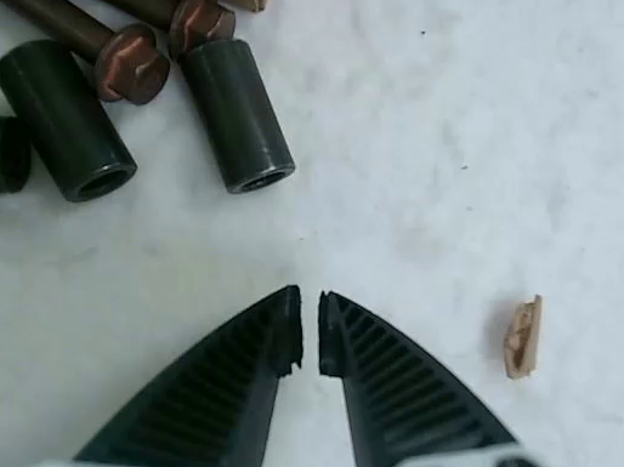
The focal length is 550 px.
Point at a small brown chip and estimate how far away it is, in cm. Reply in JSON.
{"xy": [525, 335], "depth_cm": 13.9}
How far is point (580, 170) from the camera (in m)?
0.15
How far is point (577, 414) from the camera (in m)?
0.14
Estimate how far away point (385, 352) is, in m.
0.11
